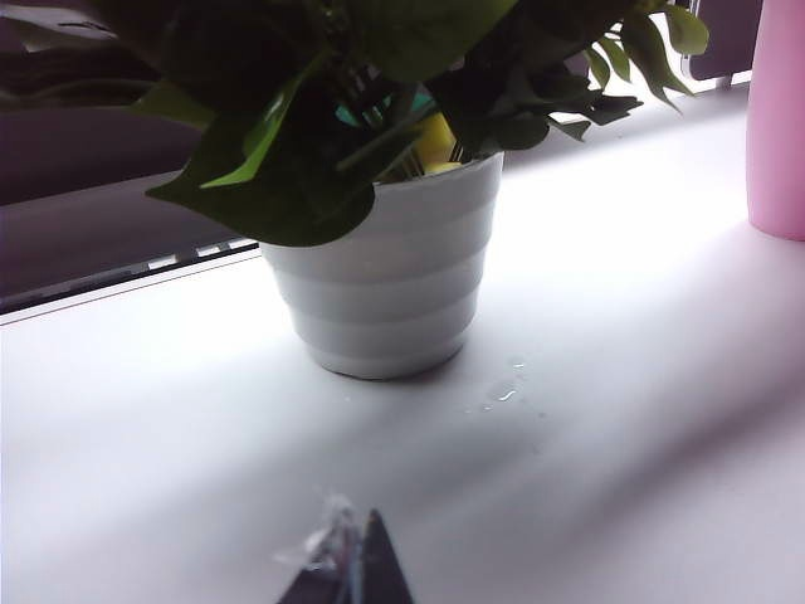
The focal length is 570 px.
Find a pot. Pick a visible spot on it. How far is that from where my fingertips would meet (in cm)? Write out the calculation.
Where the fingertips would meet: at (357, 532), depth ≈ 9.5 cm
Pot: at (391, 290), depth ≈ 30.1 cm
Forward = object depth - fingertip depth = 30.1 - 9.5 = 20.6 cm
Right of the fingertips ≈ -0.2 cm
Down from the fingertips ≈ -4.5 cm
Total distance = sqrt(forward^2 + right^2 + down^2) = sqrt(20.6^2 + (-0.2)^2 + (-4.5)^2) = 21.1 cm
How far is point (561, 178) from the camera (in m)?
0.624
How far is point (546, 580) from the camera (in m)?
0.228
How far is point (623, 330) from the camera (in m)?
0.374
